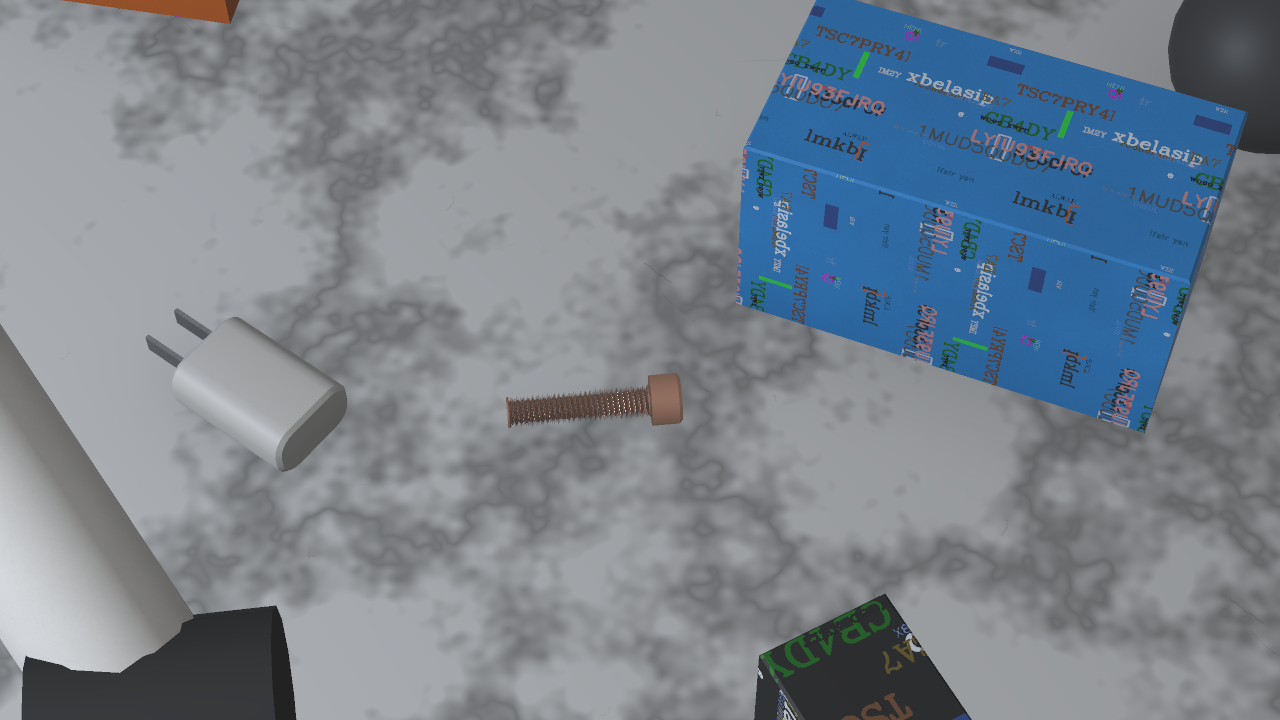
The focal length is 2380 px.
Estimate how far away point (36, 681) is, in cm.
53.8
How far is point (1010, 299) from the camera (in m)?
0.700
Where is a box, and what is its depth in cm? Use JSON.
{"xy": [981, 207], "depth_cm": 67.9}
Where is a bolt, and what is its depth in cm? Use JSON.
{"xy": [648, 401], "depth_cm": 72.2}
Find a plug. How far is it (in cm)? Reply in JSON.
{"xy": [255, 390], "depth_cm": 71.5}
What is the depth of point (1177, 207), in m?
0.679
